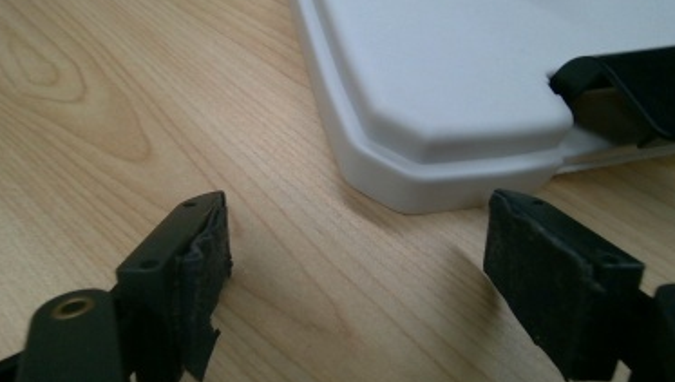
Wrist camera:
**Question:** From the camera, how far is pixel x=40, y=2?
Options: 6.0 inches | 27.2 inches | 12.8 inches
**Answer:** 6.0 inches

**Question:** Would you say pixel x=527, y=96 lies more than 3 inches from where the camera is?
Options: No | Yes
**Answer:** Yes

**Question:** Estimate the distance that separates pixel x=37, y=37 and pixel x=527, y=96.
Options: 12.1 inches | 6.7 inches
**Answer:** 6.7 inches

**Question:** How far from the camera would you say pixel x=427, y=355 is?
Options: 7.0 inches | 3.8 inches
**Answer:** 3.8 inches

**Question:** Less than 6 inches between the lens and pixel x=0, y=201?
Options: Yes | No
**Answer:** Yes

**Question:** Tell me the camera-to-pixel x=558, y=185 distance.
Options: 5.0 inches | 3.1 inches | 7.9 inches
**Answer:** 5.0 inches

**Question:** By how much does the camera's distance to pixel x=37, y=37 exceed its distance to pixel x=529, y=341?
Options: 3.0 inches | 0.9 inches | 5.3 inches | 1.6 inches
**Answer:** 1.6 inches

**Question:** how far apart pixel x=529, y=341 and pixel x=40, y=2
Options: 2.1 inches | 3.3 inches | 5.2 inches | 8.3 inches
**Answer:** 8.3 inches

